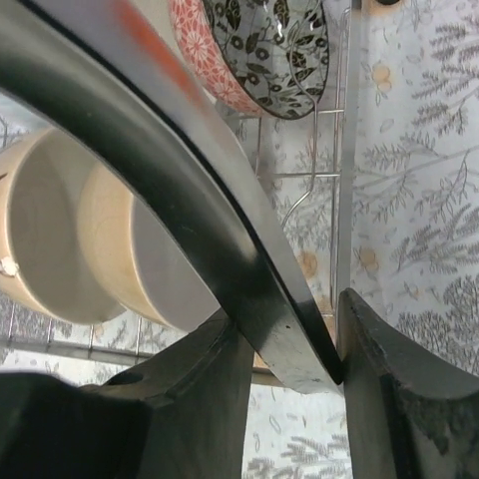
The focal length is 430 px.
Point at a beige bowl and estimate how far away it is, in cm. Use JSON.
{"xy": [28, 185], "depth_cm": 20.0}
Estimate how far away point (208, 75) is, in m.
0.216
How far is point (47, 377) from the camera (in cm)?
3.5
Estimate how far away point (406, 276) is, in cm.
28.0
